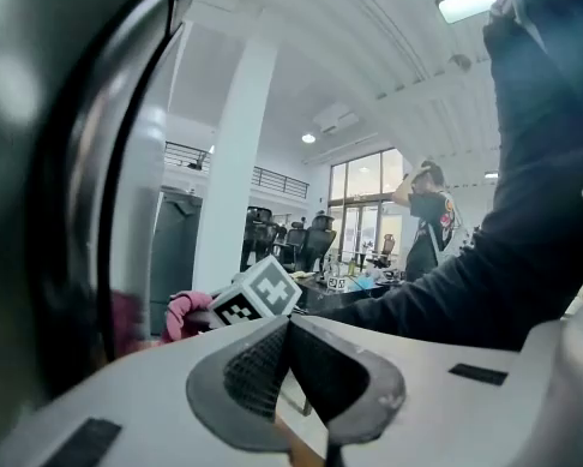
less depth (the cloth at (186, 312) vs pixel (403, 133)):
The cloth at (186, 312).
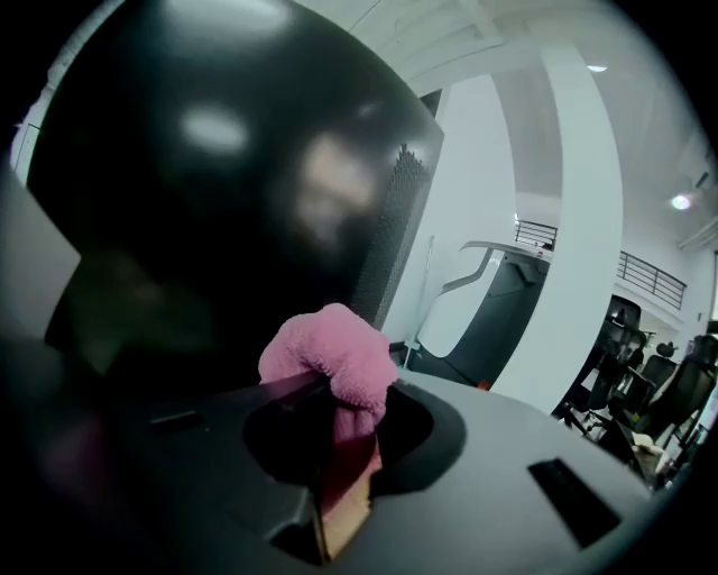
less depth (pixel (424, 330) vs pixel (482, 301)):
Pixel (482, 301).
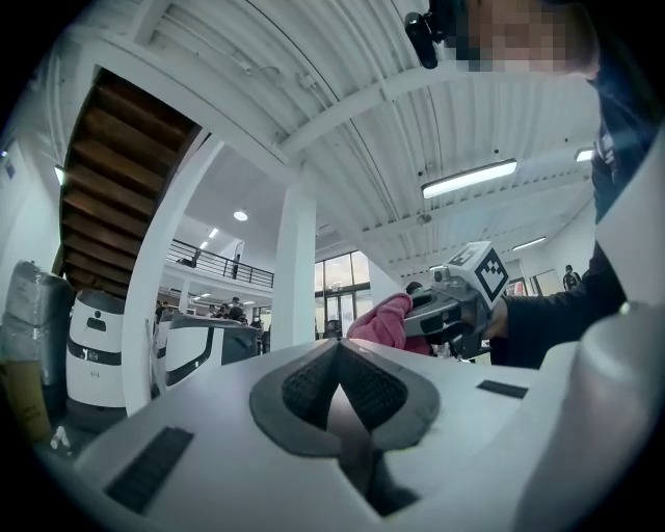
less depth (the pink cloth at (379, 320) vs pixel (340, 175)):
The pink cloth at (379, 320).
